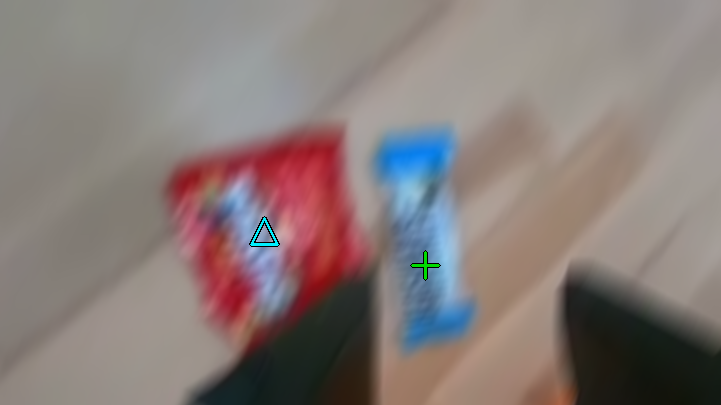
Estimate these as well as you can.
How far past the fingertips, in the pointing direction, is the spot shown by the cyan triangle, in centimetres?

about 14.8 cm

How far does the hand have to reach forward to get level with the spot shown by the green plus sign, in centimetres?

about 17.6 cm

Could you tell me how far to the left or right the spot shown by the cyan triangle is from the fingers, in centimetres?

left: 6.9 cm

